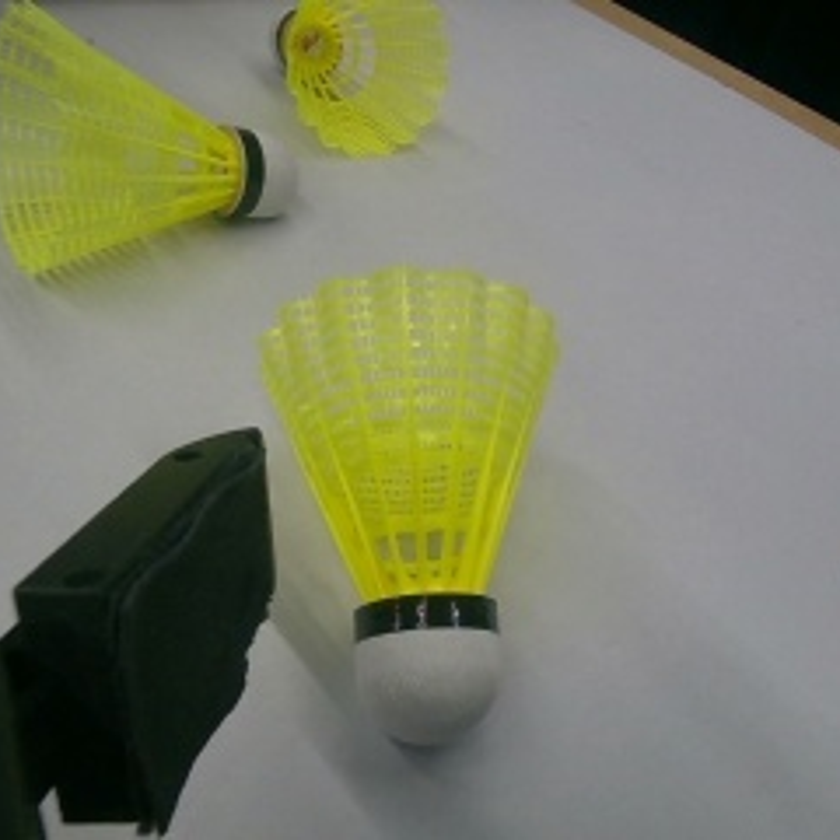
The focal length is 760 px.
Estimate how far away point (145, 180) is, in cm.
20.6
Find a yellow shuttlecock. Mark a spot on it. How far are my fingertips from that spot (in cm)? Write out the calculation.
Where the fingertips would meet: at (559, 464), depth ~ 11.2 cm
Yellow shuttlecock: at (411, 358), depth ~ 14.2 cm
Ahead = object depth - fingertip depth = 14.2 - 11.2 = 3.0 cm
Right of the fingertips ~ -2.5 cm
Down from the fingertips ~ -1.8 cm
Total distance = sqrt(ahead**2 + right**2 + down**2) = sqrt(3.0**2 + (-2.5)**2 + (-1.8)**2) = 4.3 cm
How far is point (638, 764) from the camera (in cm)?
14.8
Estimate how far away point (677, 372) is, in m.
0.236
